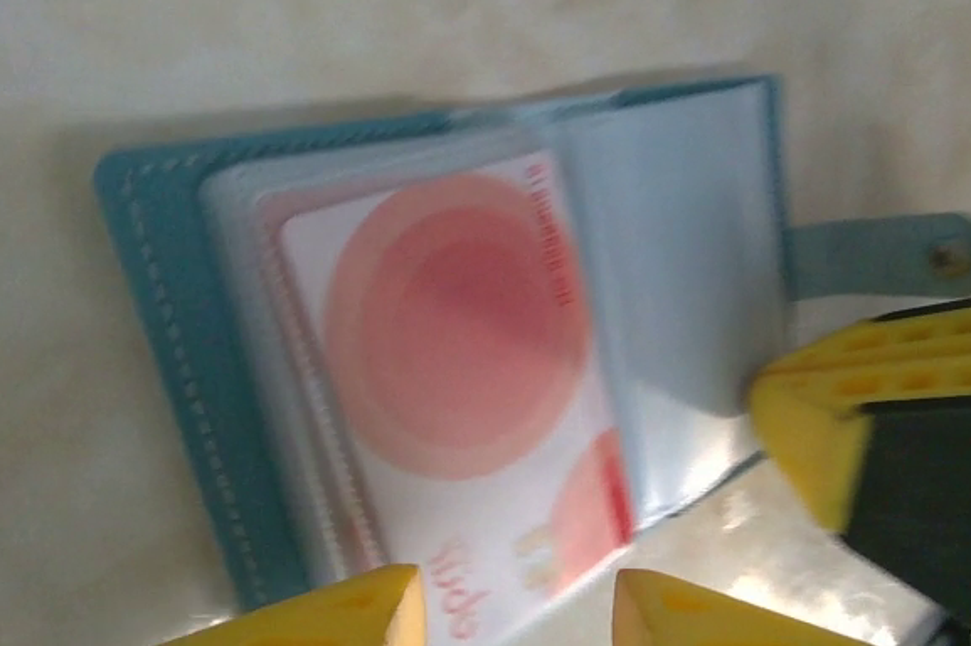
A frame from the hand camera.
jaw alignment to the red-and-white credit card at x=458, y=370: left 1.1 cm, then up 1.7 cm
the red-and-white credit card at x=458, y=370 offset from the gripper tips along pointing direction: 3.8 cm
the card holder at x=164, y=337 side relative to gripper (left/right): left
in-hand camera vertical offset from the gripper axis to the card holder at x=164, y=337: up 3.2 cm
